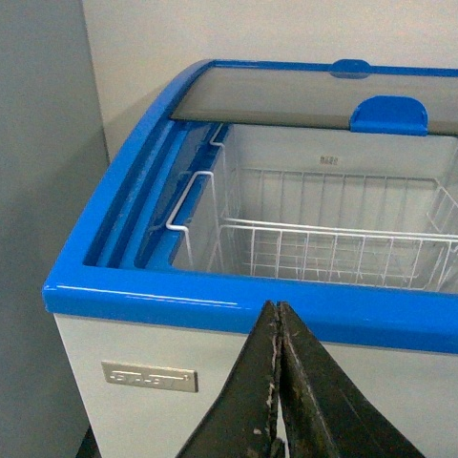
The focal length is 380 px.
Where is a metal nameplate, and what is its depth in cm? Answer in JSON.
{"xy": [174, 379], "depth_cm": 27.5}
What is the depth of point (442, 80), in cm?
60.7
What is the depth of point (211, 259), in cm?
47.0
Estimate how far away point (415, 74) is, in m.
0.636
